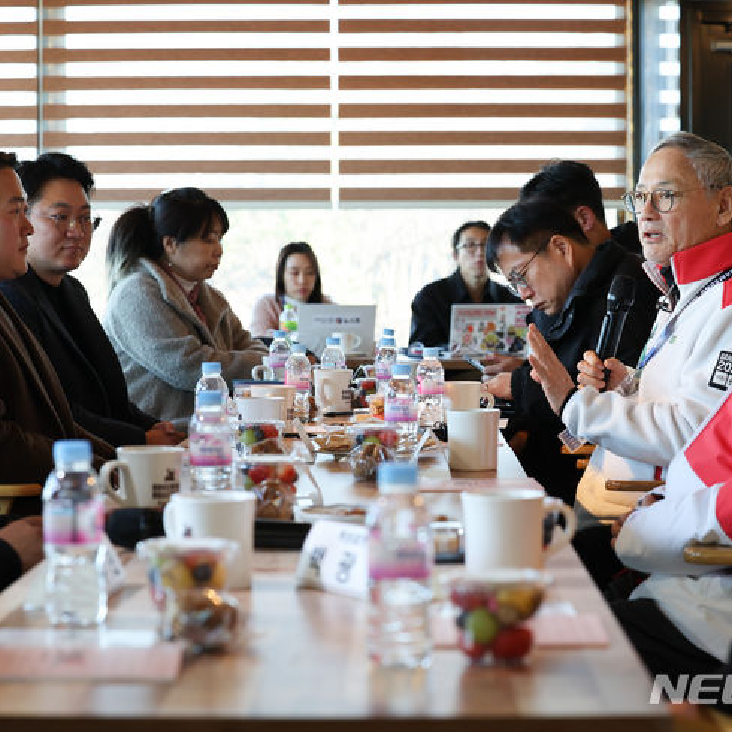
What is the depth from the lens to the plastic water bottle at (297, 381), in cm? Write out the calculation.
Edges: (300, 343), (300, 421)
True size across the view ≈ 22.7 cm
Size in pixels = 421 − 343 = 78 px
Focal length ≈ 1170 px
Depth = focal length × true size ÷ size in pixels = 1170 × 22.7 ÷ 78 = 340.5 cm
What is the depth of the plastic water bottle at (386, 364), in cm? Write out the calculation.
Edges: (392, 334), (378, 394)
True size across the view ≈ 21.6 cm
Size in pixels = √((392 − 378)² + (394 − 334)²) = 62 px
Depth = focal length × true size ÷ size in pixels = 1170 × 21.6 ÷ 62 = 407.6 cm
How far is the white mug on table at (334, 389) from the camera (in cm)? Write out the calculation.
Edges: (332, 368), (332, 413)
True size across the view ≈ 13.3 cm
Size in pixels = 413 − 368 = 45 px
Depth = focal length × true size ÷ size in pixels = 1170 × 13.3 ÷ 45 = 345.8 cm
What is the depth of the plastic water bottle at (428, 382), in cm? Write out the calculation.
Edges: (429, 347), (429, 427)
True size across the view ≈ 22.3 cm
Size in pixels = 427 − 347 = 80 px
Depth = focal length × true size ÷ size in pixels = 1170 × 22.3 ÷ 80 = 326.1 cm
